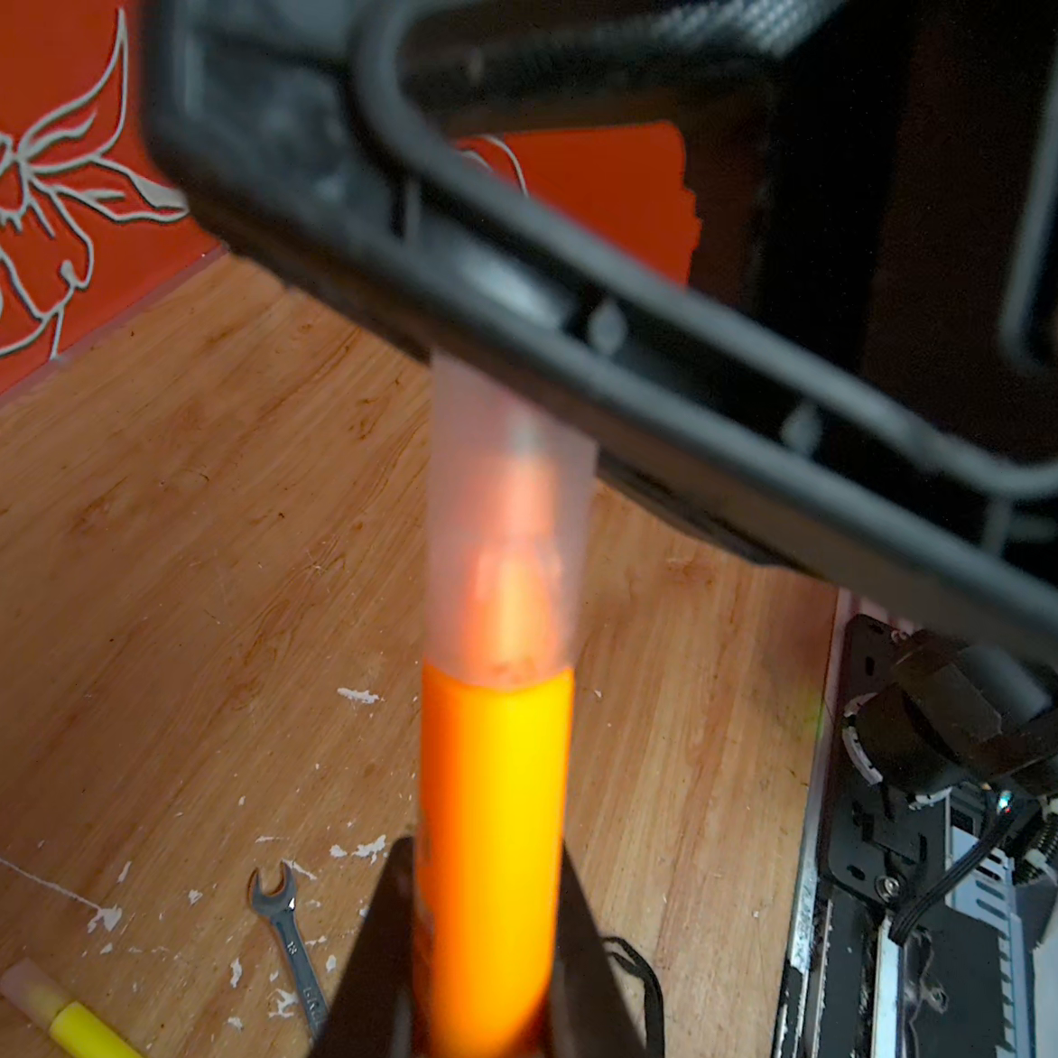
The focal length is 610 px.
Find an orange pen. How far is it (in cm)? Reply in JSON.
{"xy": [511, 464], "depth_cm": 5.3}
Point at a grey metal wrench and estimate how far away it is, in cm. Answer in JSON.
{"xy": [276, 908], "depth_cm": 34.0}
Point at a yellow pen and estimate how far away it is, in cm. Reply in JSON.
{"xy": [29, 990], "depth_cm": 30.4}
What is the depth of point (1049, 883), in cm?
38.4
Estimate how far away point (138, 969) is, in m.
0.321
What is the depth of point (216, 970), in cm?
32.4
